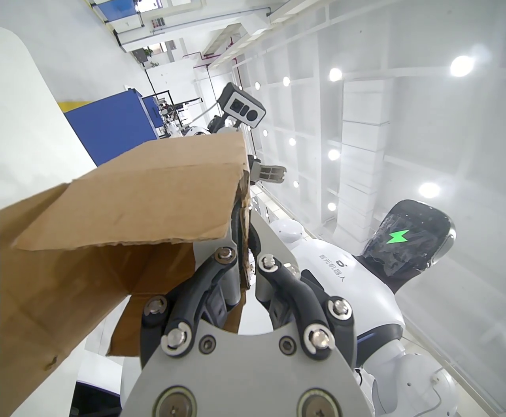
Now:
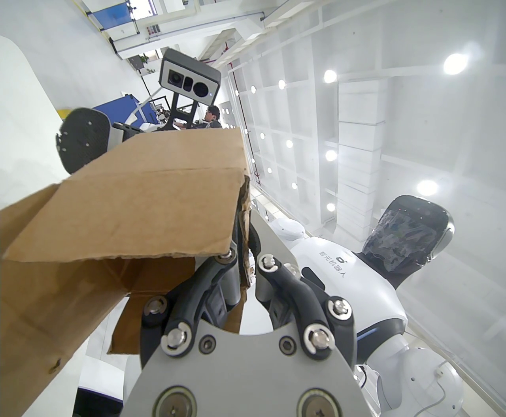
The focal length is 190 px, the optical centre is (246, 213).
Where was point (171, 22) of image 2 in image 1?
[176, 15]
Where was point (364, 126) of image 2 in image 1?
[368, 126]
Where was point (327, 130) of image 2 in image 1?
[331, 129]
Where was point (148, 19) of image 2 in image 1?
[152, 12]
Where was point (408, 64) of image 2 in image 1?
[415, 64]
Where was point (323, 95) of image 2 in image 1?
[327, 93]
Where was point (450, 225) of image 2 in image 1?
[451, 231]
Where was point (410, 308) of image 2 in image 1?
[408, 311]
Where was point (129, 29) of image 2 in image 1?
[134, 21]
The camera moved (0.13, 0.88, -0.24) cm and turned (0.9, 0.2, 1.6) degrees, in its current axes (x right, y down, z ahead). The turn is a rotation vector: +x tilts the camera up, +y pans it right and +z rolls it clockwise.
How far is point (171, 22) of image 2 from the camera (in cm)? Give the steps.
Same point in image 1: (176, 15)
Lens distortion: too large to triangulate
Estimated depth ~ 450.1 cm
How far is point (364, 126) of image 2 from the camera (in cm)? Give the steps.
Same point in image 1: (368, 126)
Lens distortion: small
With the camera's turn undone = (368, 126) rotated by (-0.9, -0.2, -1.6) degrees = (364, 126)
Shift in x = 364 - 364 = 0 px, too small to triangulate
Estimated depth ~ 390.2 cm
